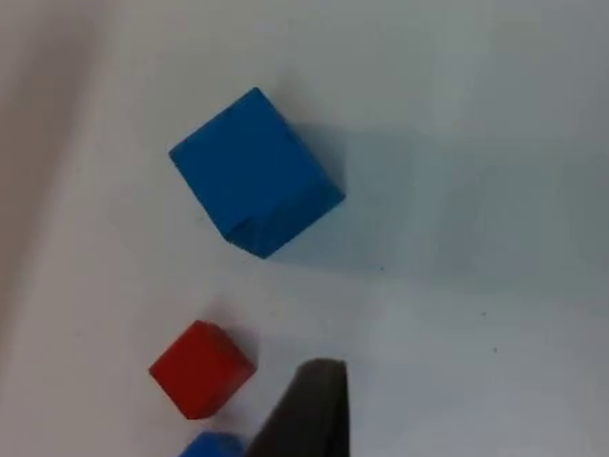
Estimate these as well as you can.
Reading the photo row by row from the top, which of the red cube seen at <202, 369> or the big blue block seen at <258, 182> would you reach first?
The big blue block.
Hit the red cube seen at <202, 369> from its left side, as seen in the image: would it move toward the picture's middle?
Yes.
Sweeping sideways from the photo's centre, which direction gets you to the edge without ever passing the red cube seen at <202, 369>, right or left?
Right.
